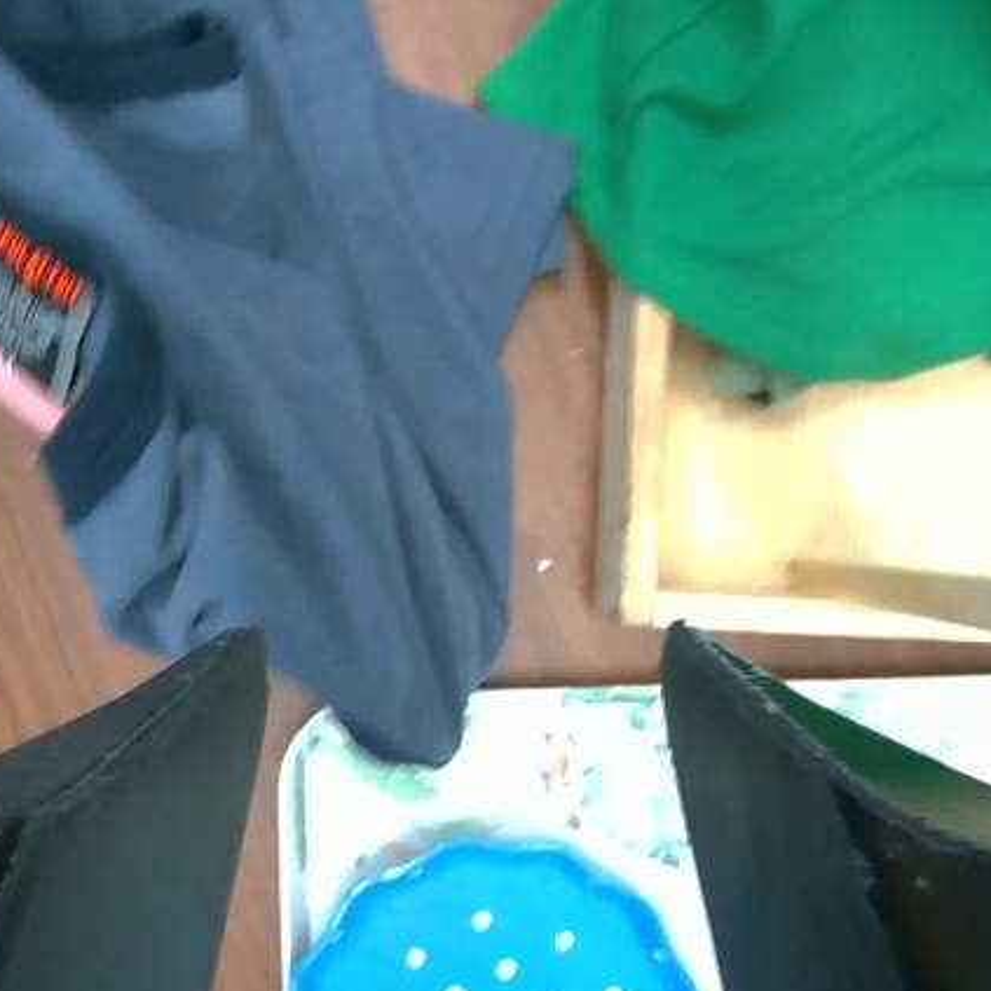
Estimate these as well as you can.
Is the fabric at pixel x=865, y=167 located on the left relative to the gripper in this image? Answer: No.
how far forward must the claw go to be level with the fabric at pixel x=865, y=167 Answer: 26.7 centimeters.
